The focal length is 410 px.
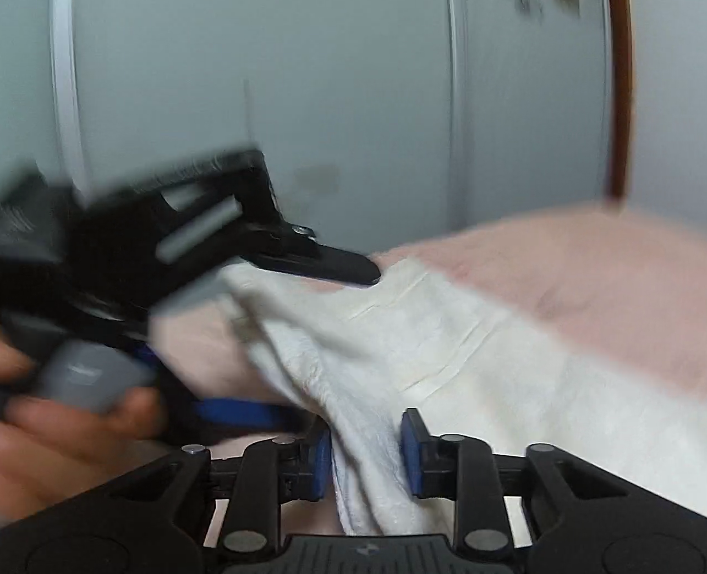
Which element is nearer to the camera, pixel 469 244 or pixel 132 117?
pixel 469 244

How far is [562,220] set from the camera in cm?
43.9

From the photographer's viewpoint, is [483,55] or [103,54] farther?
[483,55]

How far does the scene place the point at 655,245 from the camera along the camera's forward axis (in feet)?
1.250

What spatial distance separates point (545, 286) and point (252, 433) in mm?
244

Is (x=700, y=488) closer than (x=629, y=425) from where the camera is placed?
Yes

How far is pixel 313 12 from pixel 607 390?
27.41 inches

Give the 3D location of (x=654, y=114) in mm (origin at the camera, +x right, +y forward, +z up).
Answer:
(961, 982, 597)

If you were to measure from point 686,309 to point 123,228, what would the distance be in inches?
15.48

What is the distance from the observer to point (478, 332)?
0.249 m

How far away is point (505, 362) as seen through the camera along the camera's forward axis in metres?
0.224

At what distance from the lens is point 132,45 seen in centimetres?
49.6

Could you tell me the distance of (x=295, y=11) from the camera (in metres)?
0.577

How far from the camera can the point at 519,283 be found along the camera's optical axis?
30.7 centimetres

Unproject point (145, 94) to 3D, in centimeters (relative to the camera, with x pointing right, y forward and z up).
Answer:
(-32.6, 53.5, 30.9)

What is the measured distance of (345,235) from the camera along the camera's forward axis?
777mm

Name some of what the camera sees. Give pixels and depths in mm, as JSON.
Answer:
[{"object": "pants", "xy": [509, 374], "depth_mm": 214}]

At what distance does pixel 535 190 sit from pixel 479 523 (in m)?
1.110
